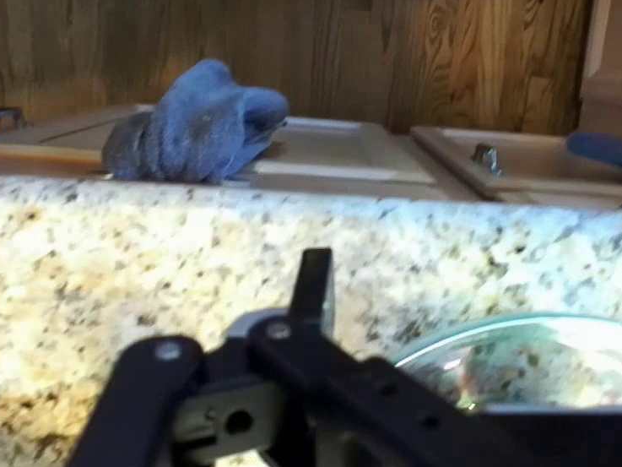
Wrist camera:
* **direct distance the towel located at (199,128)–the surface at (14,32) (centimetres):** 91
* **farther item, the surface at (514,113) vs the bowl located at (604,356):** surface at (514,113)
